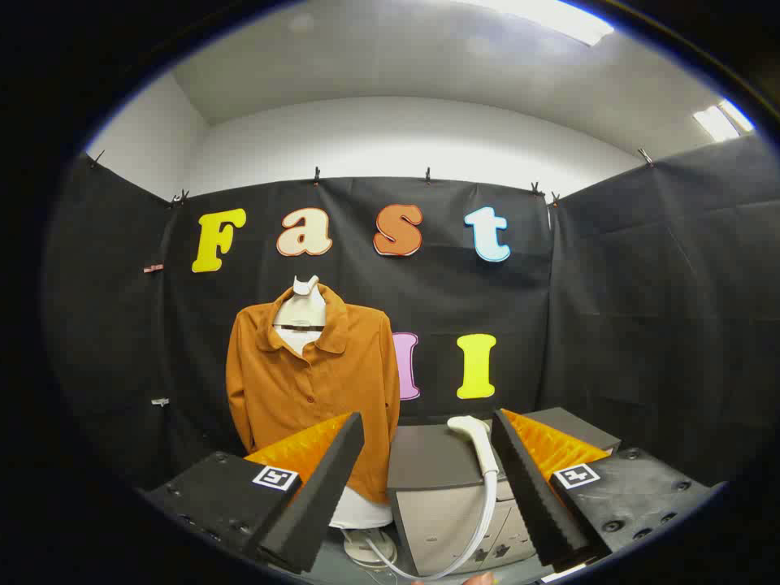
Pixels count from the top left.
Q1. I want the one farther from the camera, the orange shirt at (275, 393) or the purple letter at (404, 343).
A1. the purple letter

